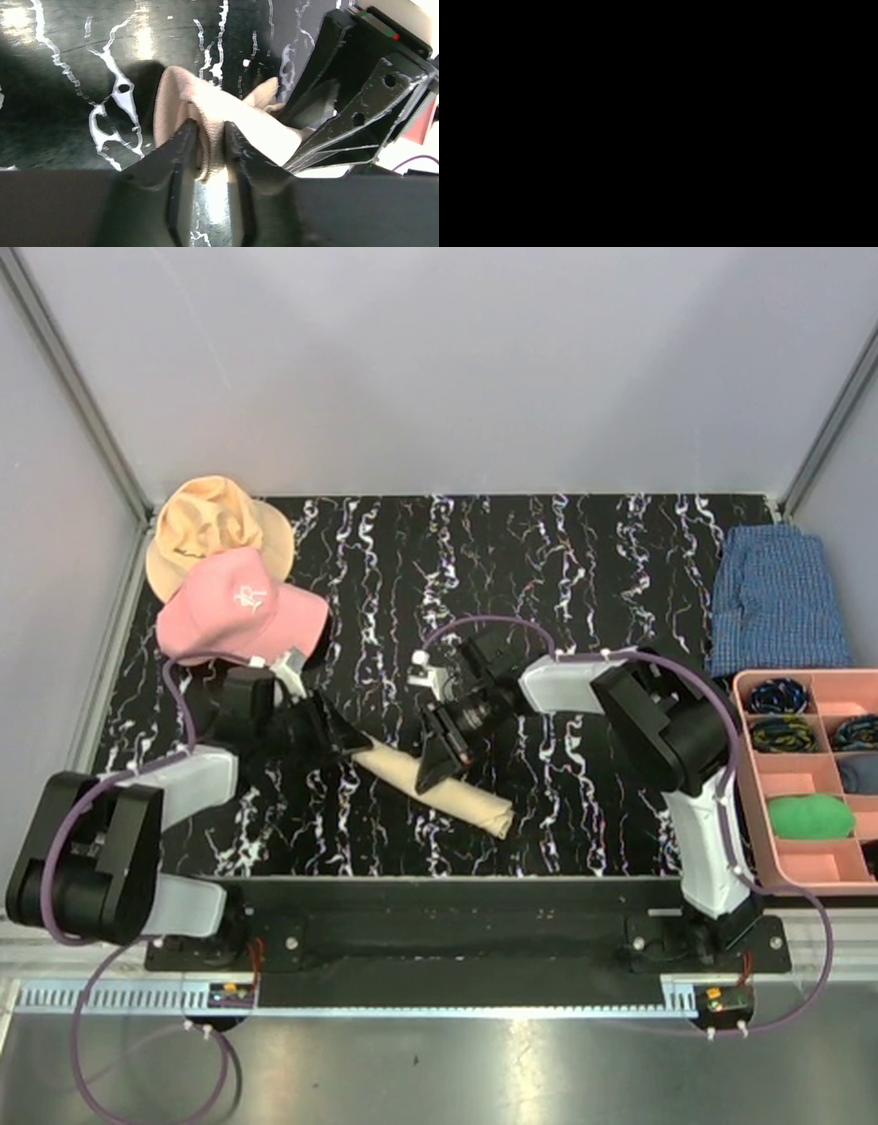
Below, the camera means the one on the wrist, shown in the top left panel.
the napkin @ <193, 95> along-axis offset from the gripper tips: 7 mm
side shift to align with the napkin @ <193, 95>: left by 9 mm
